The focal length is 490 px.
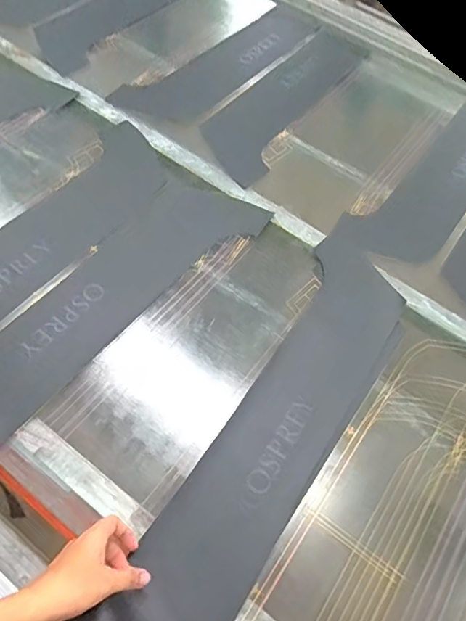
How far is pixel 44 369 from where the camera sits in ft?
2.301

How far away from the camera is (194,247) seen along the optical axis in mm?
808

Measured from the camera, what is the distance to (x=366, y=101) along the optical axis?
1037 mm

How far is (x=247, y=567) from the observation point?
588mm

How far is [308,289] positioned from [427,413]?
0.842ft

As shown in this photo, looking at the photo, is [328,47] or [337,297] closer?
[337,297]

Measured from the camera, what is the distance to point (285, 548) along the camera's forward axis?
60.3 centimetres

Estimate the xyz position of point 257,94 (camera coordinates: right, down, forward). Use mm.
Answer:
(50, -447, 1014)

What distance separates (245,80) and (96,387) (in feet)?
2.359

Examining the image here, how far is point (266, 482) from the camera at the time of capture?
0.641 m

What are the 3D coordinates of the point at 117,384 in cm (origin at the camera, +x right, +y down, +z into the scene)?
(-16.1, 10.4, 68.5)

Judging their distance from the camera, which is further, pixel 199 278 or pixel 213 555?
pixel 199 278

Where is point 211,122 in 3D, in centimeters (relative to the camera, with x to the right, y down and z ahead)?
(-4.2, -36.9, 96.4)

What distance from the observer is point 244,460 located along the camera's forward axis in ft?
2.137

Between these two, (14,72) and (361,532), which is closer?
(361,532)

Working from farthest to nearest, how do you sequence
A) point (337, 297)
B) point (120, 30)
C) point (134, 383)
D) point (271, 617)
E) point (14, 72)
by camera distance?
point (120, 30), point (14, 72), point (337, 297), point (134, 383), point (271, 617)

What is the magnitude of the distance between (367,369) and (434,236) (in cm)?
30.9

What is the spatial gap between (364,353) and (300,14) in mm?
885

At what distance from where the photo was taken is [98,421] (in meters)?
0.660

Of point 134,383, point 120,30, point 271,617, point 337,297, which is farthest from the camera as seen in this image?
point 120,30

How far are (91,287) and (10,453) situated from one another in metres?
0.264

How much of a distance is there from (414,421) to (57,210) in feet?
2.126

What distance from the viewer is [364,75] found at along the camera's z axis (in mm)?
1080
